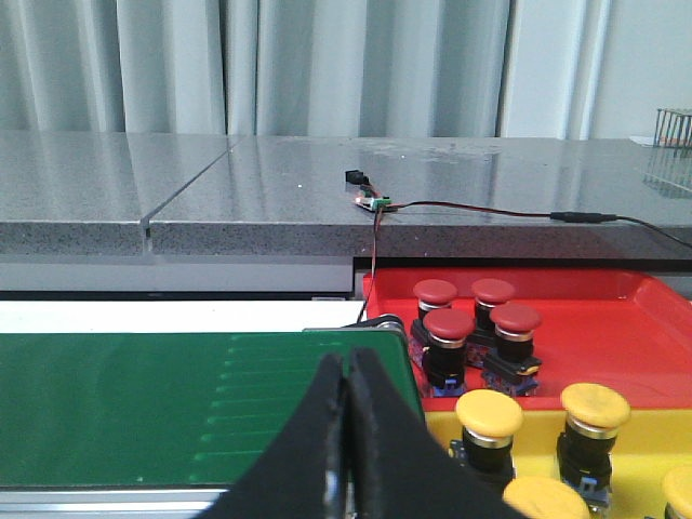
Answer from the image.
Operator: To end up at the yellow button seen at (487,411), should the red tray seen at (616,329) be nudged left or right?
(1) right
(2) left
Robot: 2
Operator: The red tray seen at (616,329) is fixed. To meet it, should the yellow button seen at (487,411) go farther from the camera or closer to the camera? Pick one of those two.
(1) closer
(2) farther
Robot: 2
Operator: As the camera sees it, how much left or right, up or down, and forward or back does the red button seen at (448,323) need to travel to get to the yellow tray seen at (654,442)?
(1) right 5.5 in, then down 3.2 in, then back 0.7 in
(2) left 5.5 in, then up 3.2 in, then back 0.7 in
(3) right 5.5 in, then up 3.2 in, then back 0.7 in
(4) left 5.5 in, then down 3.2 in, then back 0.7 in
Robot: 1
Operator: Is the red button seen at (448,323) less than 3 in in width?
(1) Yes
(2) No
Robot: 1
